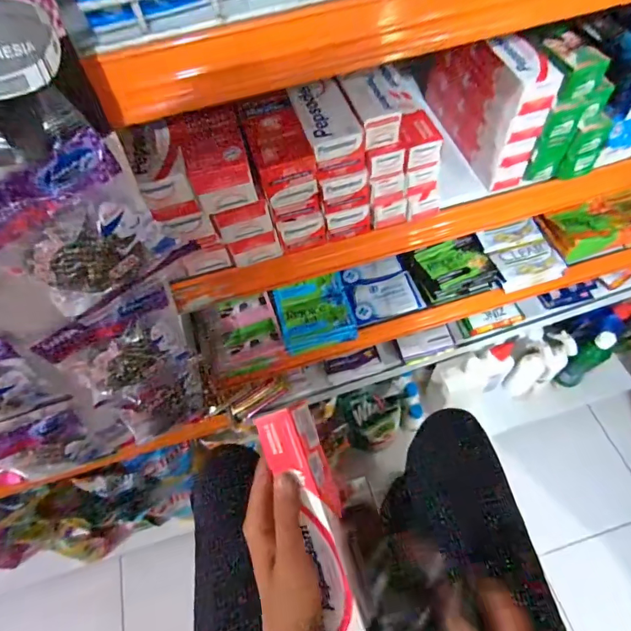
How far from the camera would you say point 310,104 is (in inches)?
13.33

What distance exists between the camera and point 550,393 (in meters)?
1.044

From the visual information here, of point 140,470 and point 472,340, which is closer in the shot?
point 472,340

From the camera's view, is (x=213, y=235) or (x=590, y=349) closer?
(x=213, y=235)

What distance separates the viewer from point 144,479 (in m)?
0.840

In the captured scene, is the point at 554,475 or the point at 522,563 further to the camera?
the point at 554,475

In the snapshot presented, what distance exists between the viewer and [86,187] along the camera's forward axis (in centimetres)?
21.1

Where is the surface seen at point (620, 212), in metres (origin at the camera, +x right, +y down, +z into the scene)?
(0.435, -0.147, 0.597)

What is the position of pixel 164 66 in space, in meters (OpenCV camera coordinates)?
(-0.093, -0.153, 0.257)

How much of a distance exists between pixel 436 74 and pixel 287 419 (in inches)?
15.20

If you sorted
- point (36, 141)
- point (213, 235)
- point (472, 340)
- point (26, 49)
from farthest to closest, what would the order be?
point (472, 340) → point (213, 235) → point (36, 141) → point (26, 49)

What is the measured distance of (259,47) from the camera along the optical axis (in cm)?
28.6

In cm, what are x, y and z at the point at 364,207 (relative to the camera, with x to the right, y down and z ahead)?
(4.4, -9.7, 37.4)

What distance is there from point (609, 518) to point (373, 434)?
1.994 ft

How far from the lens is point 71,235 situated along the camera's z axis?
0.218 m

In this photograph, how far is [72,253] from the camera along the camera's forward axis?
22.2cm

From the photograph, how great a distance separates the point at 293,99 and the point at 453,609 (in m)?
0.567

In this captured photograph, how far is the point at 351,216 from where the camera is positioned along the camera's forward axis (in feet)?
1.233

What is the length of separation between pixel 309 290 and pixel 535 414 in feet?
2.624

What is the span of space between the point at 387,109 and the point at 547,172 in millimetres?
190

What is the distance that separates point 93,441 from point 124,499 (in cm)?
48.3

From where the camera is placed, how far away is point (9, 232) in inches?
8.36

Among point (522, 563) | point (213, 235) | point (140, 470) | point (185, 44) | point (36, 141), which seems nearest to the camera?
point (36, 141)
